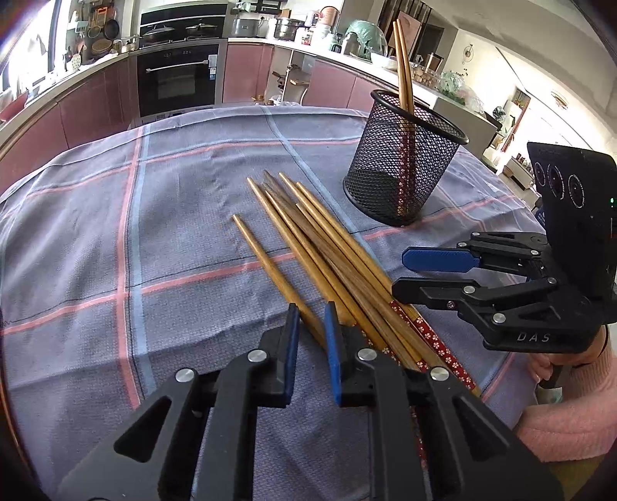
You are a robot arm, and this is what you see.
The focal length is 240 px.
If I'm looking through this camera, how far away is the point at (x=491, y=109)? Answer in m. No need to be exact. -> 3.64
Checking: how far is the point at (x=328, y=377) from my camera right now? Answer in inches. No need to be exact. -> 4
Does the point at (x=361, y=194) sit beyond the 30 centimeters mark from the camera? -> no
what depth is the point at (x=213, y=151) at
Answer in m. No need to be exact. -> 0.21
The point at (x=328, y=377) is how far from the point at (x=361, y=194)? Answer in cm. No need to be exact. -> 15
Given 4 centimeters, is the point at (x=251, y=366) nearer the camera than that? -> no
